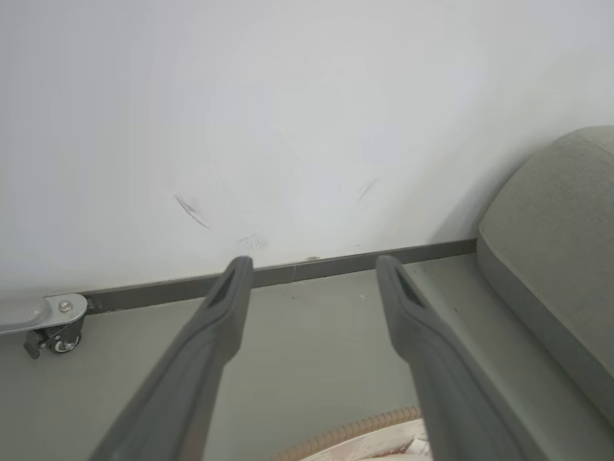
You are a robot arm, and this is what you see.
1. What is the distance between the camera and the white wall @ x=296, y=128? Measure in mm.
384
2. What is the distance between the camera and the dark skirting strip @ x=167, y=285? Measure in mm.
496
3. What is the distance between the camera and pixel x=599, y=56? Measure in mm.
424
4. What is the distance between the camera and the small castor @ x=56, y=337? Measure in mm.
408
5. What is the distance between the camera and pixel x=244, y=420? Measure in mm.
404
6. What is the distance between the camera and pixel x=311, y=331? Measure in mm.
511
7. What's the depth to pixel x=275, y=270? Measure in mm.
547
